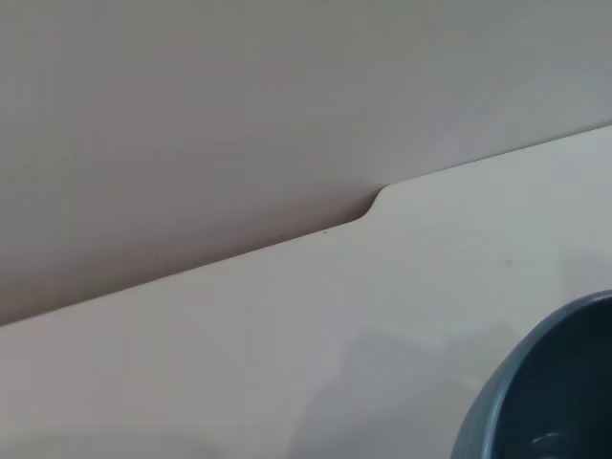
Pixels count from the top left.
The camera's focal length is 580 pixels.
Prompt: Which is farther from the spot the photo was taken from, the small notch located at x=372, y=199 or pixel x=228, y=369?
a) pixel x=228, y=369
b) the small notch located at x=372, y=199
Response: b)

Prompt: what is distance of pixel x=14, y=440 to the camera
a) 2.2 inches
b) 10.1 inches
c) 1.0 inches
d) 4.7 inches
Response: b)

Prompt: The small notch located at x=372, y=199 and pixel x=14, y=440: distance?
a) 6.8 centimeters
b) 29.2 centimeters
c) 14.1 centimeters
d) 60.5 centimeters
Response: b)

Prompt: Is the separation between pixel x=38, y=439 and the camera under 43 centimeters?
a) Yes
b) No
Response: a)

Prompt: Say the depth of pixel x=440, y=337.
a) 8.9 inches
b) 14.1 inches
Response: b)

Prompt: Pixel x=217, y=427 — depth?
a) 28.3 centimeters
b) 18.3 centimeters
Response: a)

